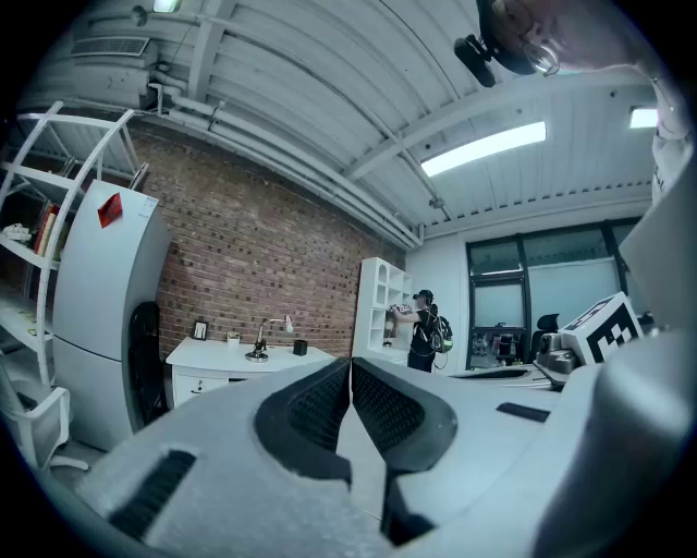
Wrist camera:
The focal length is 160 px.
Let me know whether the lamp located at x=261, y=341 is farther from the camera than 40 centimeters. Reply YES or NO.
YES.
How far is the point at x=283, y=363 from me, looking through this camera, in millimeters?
Around 1019 millimeters.
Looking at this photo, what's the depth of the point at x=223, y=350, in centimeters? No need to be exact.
Around 96 centimeters.
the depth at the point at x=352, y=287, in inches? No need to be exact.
Around 86 inches.
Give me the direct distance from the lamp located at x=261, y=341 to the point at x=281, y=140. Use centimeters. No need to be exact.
Around 170 centimeters.
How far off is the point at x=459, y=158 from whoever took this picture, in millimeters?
Around 1166 millimeters.
